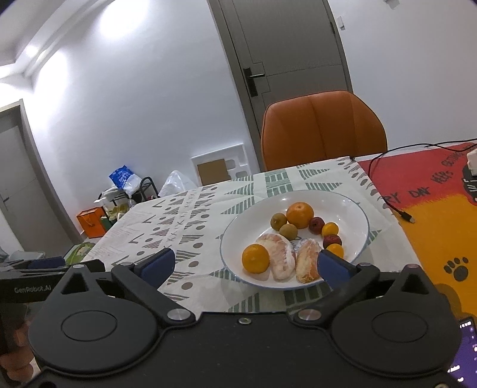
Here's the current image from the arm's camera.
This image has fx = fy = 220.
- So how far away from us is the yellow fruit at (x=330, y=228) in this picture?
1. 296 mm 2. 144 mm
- 1
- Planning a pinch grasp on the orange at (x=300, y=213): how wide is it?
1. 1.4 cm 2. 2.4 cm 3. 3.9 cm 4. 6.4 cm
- 3
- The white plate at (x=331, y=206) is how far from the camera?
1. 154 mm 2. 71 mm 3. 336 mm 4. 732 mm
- 3
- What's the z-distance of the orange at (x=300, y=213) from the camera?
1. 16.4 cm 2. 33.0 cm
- 2
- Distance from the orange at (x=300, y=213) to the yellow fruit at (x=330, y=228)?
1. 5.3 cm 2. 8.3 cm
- 1
